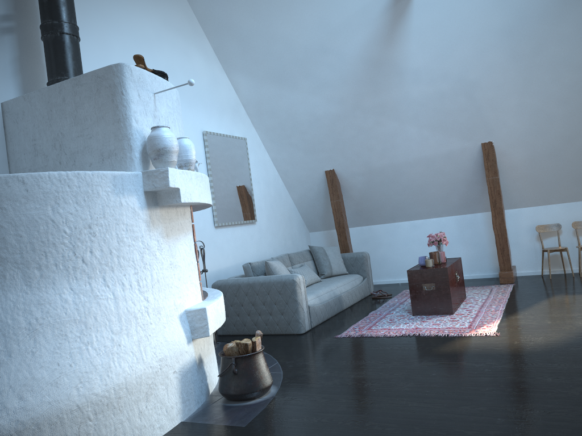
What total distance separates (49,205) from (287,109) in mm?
4645

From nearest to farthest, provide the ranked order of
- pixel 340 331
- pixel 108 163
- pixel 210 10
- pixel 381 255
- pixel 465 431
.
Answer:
pixel 465 431
pixel 108 163
pixel 340 331
pixel 210 10
pixel 381 255

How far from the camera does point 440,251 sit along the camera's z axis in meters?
5.87

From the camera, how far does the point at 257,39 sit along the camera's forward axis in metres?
6.36

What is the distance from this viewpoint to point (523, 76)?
19.0 feet

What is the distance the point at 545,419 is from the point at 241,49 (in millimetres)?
5457

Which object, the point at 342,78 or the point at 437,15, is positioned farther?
the point at 342,78

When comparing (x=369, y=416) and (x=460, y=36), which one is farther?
(x=460, y=36)

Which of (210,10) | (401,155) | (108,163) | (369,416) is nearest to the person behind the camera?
(369,416)

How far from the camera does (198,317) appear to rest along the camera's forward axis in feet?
11.2

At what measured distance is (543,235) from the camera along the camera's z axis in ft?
22.8

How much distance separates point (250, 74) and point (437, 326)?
4035 mm

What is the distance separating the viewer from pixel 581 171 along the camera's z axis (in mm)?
6431

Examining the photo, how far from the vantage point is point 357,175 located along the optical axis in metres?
7.45

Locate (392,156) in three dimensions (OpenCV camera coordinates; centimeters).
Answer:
(142, -86, 705)

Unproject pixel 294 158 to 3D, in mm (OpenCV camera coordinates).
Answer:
(47, -898, 7545)

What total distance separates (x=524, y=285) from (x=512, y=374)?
3422mm

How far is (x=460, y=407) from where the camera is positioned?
2.82 metres

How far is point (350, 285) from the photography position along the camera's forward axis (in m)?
6.58

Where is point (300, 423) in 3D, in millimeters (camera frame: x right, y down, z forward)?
(57, 1178, 2890)

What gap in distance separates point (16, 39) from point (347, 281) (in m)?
4.50

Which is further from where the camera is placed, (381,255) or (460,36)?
(381,255)

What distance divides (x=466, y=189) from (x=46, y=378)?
605 centimetres
